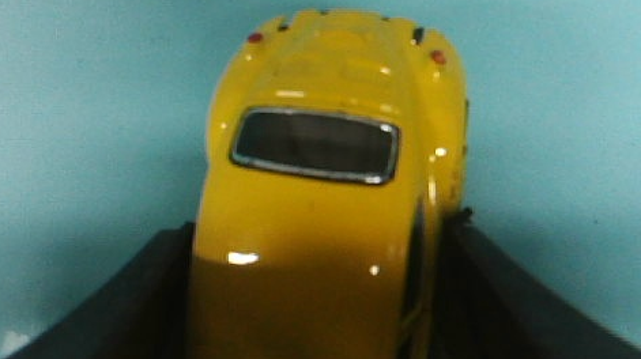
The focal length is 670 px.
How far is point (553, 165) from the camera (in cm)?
16.7
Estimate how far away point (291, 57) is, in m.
0.119
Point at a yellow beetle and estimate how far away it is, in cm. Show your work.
Pixel: (336, 140)
Opposite edges: (196, 233), (434, 260)
Apparent span = sqrt((434 - 196)^2 + (260 - 233)^2) = 240 px
Physical span: about 4.1 cm
Distance = focal length * physical span / apparent span = 670 * 4.1 / 240 = 11.4 cm
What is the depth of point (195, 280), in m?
0.105
